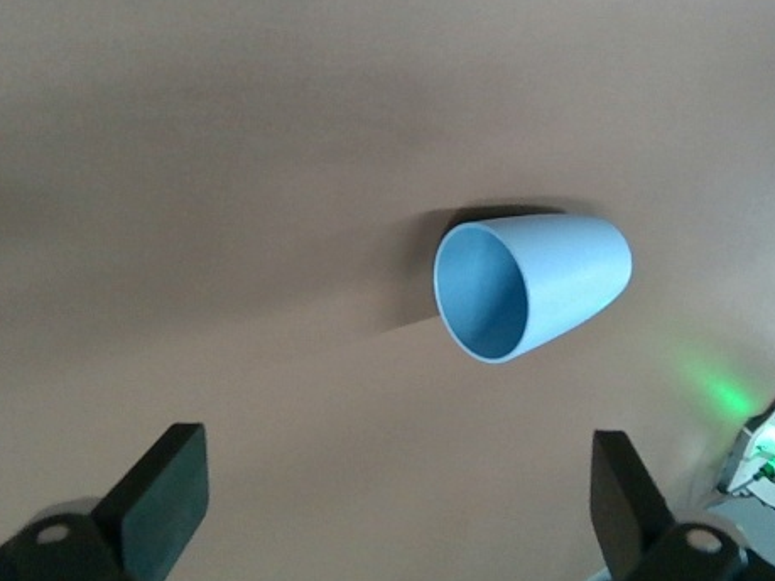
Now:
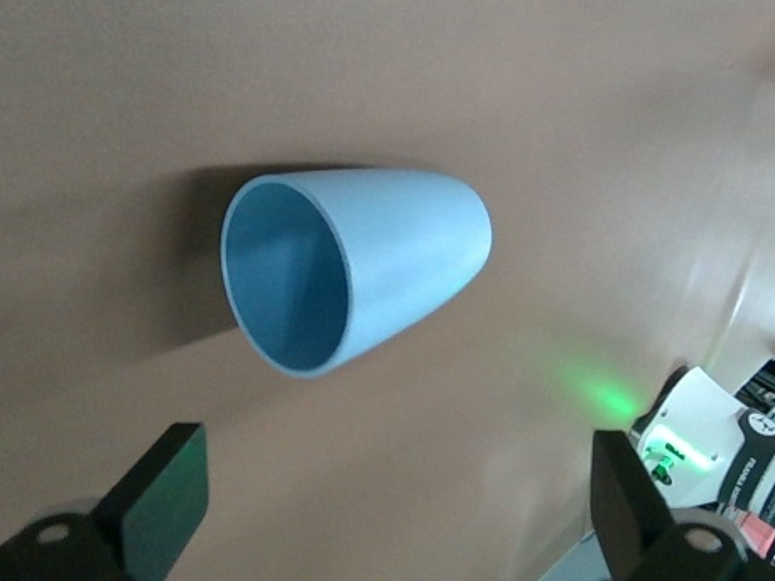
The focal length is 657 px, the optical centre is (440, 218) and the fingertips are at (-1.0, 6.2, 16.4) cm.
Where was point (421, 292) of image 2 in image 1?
[578, 307]
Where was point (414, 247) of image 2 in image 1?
[574, 277]
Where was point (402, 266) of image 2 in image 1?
[565, 289]
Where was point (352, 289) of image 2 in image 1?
[529, 306]
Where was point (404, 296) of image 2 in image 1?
[565, 311]
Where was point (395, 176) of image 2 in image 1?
[562, 221]
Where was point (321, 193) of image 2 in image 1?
[509, 236]
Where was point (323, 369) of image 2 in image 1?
[503, 358]
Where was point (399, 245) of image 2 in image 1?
[563, 276]
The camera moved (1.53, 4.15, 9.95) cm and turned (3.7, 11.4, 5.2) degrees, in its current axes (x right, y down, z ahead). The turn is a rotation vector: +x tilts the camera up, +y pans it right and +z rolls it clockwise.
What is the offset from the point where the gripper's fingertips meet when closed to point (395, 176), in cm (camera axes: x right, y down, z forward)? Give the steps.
In image 1: (562, 221)
Lens distortion: small
Corrected for the turn = (562, 221) rotated by (-3.7, -11.4, -5.2) degrees = (432, 258)
Disparity in y = 258 - 176 = 82 px
Pixels from centre = 258 - 218 = 40 px
Depth = (focal length * move down - pixels from centre * move ahead) / disparity = (657 * 4.15 - 40 * 9.95) / 82 = (2726.55 - 398) / 82 = 2328.55 / 82 = 28.4 cm
Right of the camera = (x - centre x) * depth / focal length = (395 - 440) * 28.4 / 657 = -1.9 cm
Down from the camera = (y - centre y) * depth / focal length = (176 - 218) * 28.4 / 657 = -1.8 cm
From the fingertips = (right, down, depth) - fingertips = (-1.9, -1.8, 28.4) - (-1.0, 6.2, 16.4) = (-0.9, -8.0, 12.0) cm
If I closed now, would that point be between the fingertips? no
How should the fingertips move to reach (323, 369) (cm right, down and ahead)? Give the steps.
In image 1: (503, 358)
Lens distortion: small
Corrected for the turn = (503, 358) rotated by (-3.7, -11.4, -5.2) degrees = (387, 402)
Disparity in x = 387 - 323 = 64 px
Pixels from centre = 387 - 440 = -53 px
Depth = (focal length * move right - pixels from centre * move ahead) / disparity = (657 * 1.53 - (-53) * 9.95) / 64 = (1005.21 - (-527.35)) / 64 = 1532.56 / 64 = 23.9 cm
Right of the camera = (x - centre x) * depth / focal length = (323 - 440) * 23.9 / 657 = -4.3 cm
Down from the camera = (y - centre y) * depth / focal length = (369 - 218) * 23.9 / 657 = 5.5 cm
From the fingertips = (right, down, depth) - fingertips = (-4.3, 5.5, 23.9) - (-1.0, 6.2, 16.4) = (-3.3, -0.7, 7.5) cm
If I closed now, would that point be between the fingertips? no
